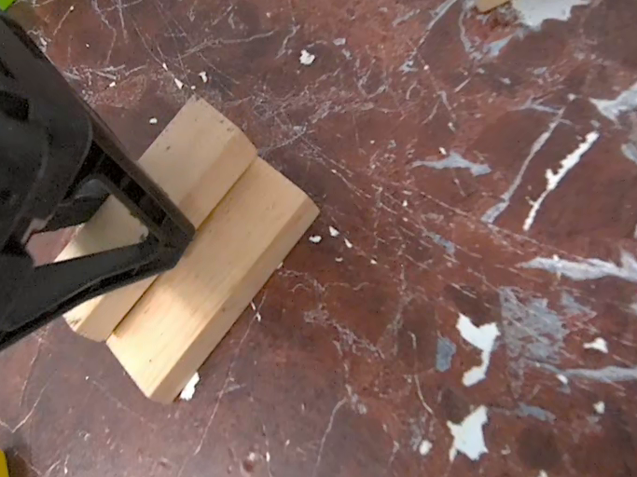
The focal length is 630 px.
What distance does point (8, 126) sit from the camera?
86 mm

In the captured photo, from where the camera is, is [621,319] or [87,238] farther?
[87,238]

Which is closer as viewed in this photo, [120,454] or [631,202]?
[631,202]

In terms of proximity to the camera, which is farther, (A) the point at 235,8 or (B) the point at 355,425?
(A) the point at 235,8

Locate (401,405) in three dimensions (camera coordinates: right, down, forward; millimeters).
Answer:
(21, 42, 182)

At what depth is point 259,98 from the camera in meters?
0.228

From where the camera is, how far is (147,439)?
0.201m

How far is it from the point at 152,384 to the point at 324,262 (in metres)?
0.063

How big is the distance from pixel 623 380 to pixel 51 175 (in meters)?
0.142

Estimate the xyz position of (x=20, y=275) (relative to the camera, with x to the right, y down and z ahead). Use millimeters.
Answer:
(-51, 6, 102)

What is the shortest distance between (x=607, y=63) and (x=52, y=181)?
163mm

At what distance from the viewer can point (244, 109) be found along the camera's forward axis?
9.02 inches

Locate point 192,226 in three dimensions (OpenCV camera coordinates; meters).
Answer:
(-0.039, -0.003, 0.188)

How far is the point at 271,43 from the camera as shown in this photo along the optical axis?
9.25 inches

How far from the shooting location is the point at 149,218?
16.6 centimetres

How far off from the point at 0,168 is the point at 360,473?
0.426ft

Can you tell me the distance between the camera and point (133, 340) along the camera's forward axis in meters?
0.196

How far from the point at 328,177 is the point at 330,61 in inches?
1.67

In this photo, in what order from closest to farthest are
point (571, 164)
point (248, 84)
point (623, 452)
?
1. point (623, 452)
2. point (571, 164)
3. point (248, 84)

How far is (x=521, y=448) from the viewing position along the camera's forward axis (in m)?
0.172

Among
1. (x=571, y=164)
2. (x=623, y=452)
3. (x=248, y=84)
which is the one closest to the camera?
(x=623, y=452)

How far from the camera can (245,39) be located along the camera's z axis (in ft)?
0.783

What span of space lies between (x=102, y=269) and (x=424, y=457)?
9.7 centimetres
